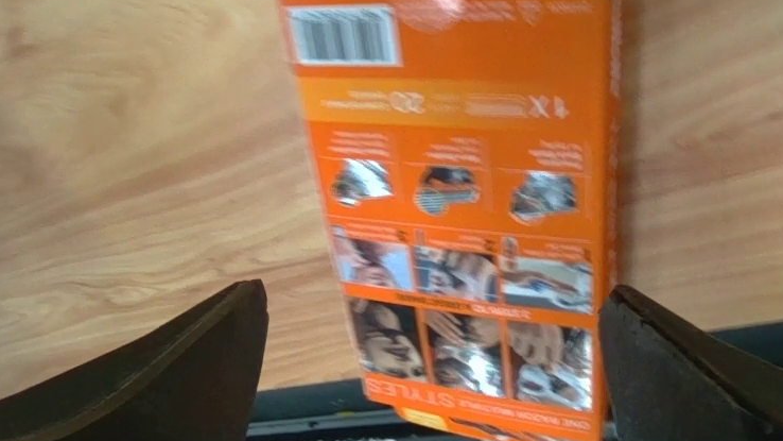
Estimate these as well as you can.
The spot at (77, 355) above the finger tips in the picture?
No.

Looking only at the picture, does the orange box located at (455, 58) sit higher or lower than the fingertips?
Higher.

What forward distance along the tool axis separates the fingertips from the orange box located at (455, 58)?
7.9 centimeters forward.

